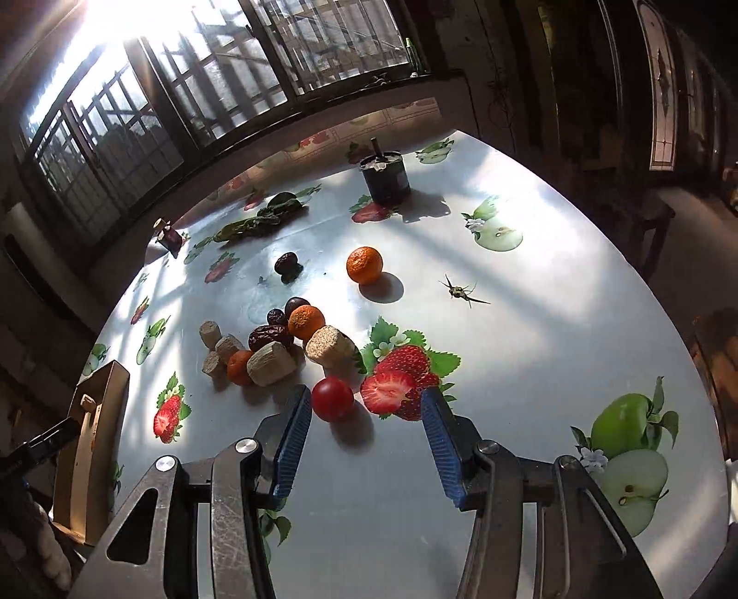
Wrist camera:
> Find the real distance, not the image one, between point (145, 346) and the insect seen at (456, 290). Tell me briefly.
Close to 46.2 centimetres.
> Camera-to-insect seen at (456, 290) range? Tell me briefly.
It's roughly 22.5 centimetres from the lens.
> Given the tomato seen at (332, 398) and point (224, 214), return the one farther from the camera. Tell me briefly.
Point (224, 214) is more distant.
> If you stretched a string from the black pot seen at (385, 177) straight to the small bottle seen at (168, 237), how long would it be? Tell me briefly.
I get 61.6 centimetres.
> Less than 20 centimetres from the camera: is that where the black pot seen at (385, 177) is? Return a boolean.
False
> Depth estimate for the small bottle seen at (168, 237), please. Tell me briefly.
Close to 60.3 centimetres.
